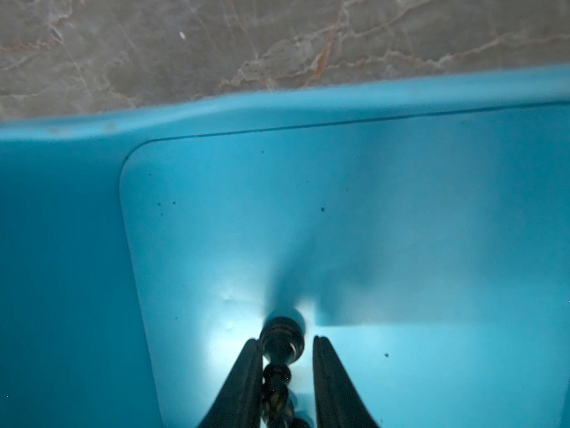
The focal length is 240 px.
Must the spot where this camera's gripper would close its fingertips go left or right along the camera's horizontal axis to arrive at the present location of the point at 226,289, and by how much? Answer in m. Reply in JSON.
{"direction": "left", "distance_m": 0.025}

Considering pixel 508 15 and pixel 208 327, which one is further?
pixel 208 327

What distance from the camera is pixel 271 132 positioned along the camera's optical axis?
89 millimetres

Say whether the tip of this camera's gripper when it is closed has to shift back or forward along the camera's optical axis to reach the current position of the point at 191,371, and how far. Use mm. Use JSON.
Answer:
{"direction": "forward", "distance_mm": 22}

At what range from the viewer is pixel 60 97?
9.9 centimetres

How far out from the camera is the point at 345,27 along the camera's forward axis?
0.08m

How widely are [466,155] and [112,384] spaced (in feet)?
0.51

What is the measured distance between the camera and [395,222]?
0.09 m

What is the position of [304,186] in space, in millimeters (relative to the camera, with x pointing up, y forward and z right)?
(10, 92, 8)

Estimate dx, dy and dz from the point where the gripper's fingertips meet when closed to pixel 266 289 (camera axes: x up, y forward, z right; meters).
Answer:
(0.020, 0.009, -0.008)

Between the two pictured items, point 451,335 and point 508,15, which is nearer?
point 508,15

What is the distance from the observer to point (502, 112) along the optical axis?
7.9 centimetres

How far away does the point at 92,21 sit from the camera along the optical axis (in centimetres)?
9.2

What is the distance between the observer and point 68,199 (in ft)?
0.26

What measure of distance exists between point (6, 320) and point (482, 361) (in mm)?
162

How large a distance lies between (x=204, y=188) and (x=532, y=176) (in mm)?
119

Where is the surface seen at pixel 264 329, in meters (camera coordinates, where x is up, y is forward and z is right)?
(-0.046, 0.103, -0.009)

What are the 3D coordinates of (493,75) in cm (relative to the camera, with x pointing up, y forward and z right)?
(4.4, 8.1, 7.1)

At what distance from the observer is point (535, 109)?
3.05 inches

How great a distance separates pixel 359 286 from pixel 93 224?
10.5cm

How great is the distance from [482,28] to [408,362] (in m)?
0.12

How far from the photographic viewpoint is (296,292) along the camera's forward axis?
102 mm

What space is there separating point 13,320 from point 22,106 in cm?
8.8

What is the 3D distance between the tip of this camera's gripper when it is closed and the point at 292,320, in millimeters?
13
